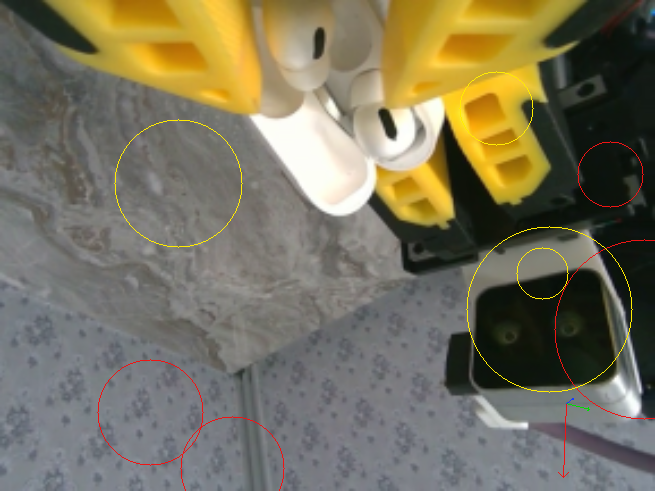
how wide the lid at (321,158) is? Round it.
My estimate is 0.02 m.
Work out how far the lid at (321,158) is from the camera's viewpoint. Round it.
The depth is 0.11 m.
